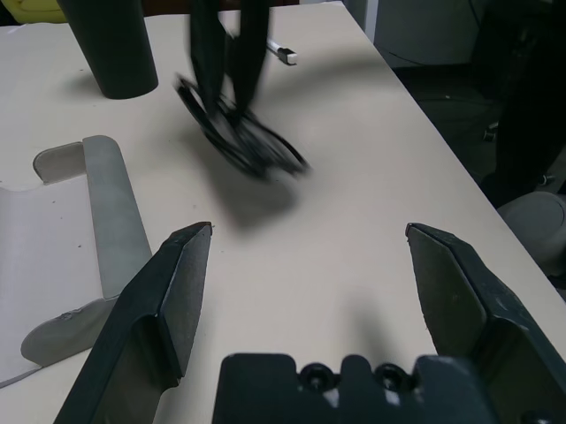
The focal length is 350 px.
distant one of point (x=496, y=393), point (x=436, y=108) - point (x=436, y=108)
direct distance point (x=496, y=393)–point (x=309, y=13) - 0.66 meters
range point (x=364, y=262) to point (x=327, y=30) - 0.46 meters
point (x=554, y=198) to point (x=502, y=46) straight line - 2.14 meters
farthest of point (x=502, y=46) and point (x=309, y=13) - point (x=502, y=46)
closer: point (x=364, y=262) or point (x=554, y=198) - point (x=364, y=262)
point (x=327, y=30) camera range - 0.53 meters
